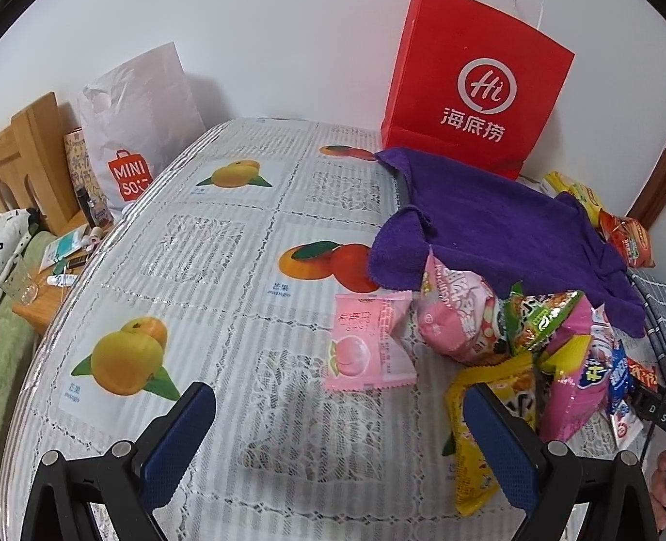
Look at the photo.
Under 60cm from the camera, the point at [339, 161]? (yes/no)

yes

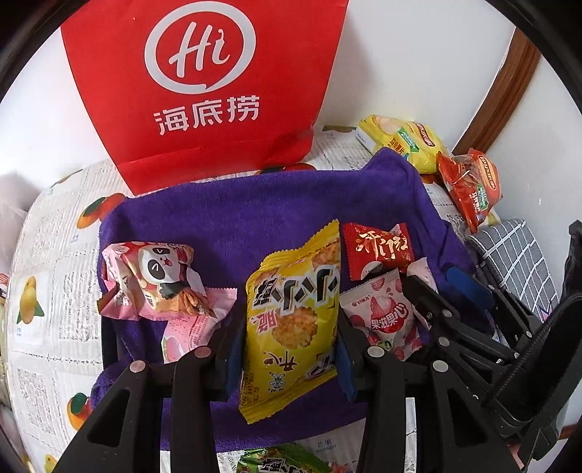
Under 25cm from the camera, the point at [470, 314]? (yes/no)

yes

